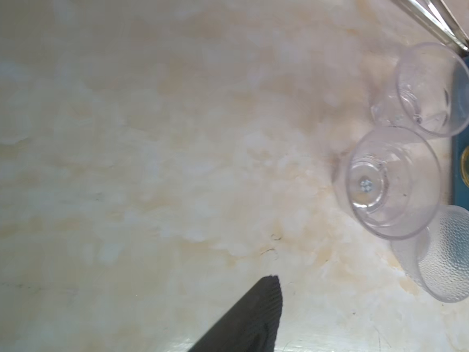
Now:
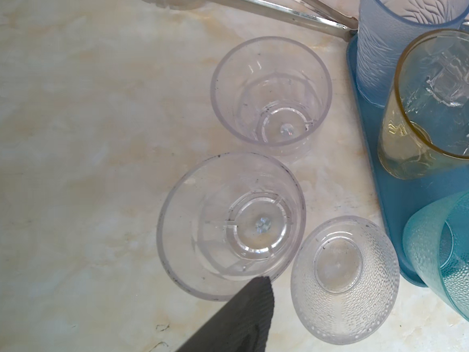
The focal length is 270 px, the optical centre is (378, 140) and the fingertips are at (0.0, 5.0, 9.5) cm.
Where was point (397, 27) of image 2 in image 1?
out of view
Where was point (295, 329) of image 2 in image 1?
[368, 277]
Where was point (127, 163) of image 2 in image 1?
[276, 93]
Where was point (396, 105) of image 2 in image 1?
out of view
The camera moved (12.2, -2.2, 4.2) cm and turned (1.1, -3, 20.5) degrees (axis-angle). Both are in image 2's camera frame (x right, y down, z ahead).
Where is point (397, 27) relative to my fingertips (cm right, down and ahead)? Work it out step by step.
In image 1: out of view, so can't triangulate
Depth by eye: about 17.9 cm
Right of the camera: about 1.3 cm
Down from the camera: about -6.9 cm
Offset = (right, down, depth) - fingertips = (1.3, -6.9, 17.9) - (0.0, 5.0, 9.5) = (1.3, -11.9, 8.4) cm
Between the fingers? no
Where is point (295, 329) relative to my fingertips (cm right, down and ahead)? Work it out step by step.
In image 1: (368, 277)
Lens distortion: small
Corrected for the turn = (368, 277) rotated by (-1.1, 3, -20.5) degrees = (432, 276)
Disparity in x = 432 - 295 = 137 px
Pixels from centre = 432 - 378 = 54 px
Depth = (focal length * move right - pixels from centre * move ahead) / disparity = (270 * 12.2 - 54 * 4.2) / 137 = (3294 - 226.8) / 137 = 3067.2 / 137 = 22.4 cm
Right of the camera: about -6.9 cm
Down from the camera: about 14.8 cm
Offset = (right, down, depth) - fingertips = (-6.9, 14.8, 22.4) - (0.0, 5.0, 9.5) = (-6.9, 9.8, 12.9) cm
Between the fingers? no
